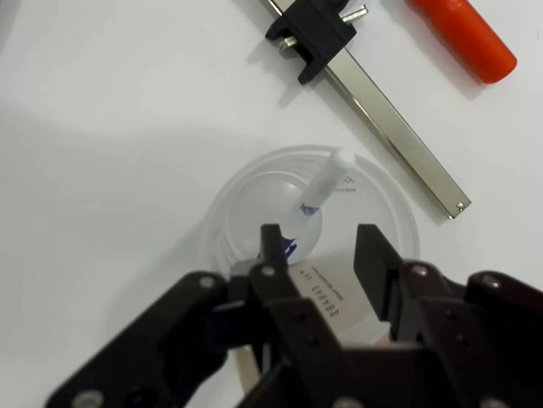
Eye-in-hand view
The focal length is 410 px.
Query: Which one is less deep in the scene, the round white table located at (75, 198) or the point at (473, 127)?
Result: round white table located at (75, 198)
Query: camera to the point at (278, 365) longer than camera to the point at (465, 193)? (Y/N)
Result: N
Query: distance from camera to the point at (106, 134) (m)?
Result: 0.264
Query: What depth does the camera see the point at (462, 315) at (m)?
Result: 0.101
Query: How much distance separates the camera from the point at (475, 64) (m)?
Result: 0.291
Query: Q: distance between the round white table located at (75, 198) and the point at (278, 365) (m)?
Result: 0.222
